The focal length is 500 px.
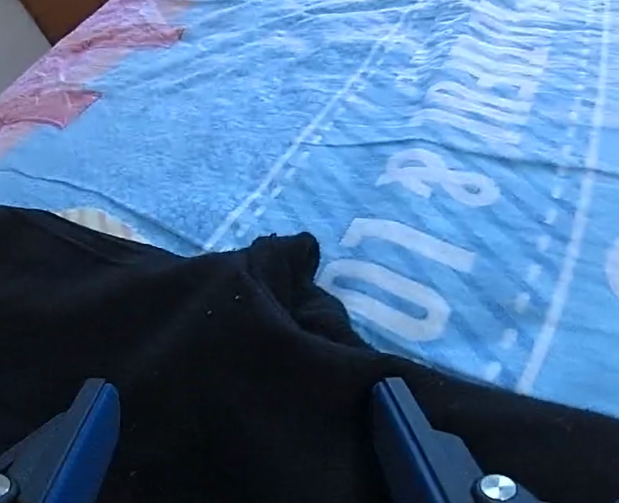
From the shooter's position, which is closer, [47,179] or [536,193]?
[536,193]

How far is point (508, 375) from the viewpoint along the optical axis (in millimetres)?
119

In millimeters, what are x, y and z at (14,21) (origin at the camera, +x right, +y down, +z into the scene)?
(-1257, -1033, 1741)

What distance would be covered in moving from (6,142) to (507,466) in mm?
414

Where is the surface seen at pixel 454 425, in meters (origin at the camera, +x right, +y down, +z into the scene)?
(0.034, 0.039, 0.105)

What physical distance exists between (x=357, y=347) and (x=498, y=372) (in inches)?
1.50

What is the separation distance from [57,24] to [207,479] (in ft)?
7.26

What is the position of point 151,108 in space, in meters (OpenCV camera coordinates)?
(-0.099, -0.092, 0.297)

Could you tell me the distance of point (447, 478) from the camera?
3.09 inches

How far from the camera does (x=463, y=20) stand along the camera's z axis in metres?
0.25

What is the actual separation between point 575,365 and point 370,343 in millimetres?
58

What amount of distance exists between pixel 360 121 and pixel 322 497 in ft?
0.52

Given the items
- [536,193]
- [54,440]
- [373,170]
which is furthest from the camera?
[373,170]

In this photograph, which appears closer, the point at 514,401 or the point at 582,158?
the point at 514,401

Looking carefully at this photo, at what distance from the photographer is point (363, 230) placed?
0.547ft

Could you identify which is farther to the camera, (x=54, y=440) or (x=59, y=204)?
(x=59, y=204)

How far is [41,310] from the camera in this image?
16.5 cm

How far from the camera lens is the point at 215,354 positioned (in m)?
0.13

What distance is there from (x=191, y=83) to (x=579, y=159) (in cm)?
24.0

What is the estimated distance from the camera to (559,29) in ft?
0.70

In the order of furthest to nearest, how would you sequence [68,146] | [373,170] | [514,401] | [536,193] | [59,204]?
[68,146] > [59,204] > [373,170] > [536,193] > [514,401]

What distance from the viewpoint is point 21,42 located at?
5.881 ft

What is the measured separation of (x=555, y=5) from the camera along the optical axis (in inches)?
9.08
